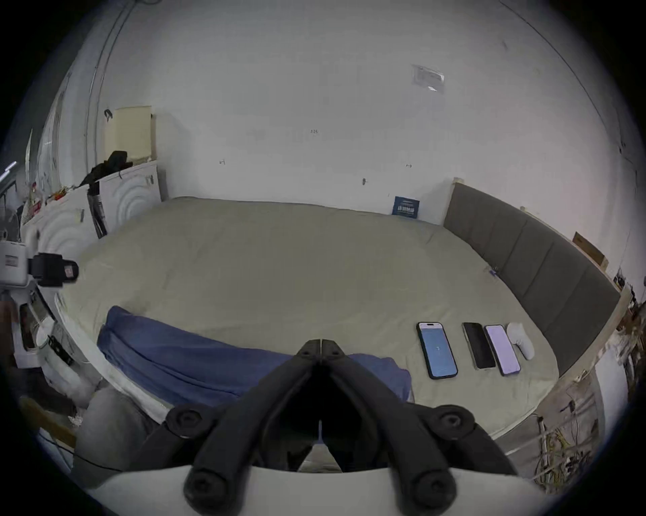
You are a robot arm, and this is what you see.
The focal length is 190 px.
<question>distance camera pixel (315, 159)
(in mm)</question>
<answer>Looks like 1081 mm.</answer>
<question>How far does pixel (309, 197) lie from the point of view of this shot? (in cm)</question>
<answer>Depth: 120.5 cm.</answer>
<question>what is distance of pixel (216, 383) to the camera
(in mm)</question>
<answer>Close to 235 mm.</answer>
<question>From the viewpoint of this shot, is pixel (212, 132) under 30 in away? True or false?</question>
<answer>false</answer>
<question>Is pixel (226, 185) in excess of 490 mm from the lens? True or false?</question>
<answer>true</answer>
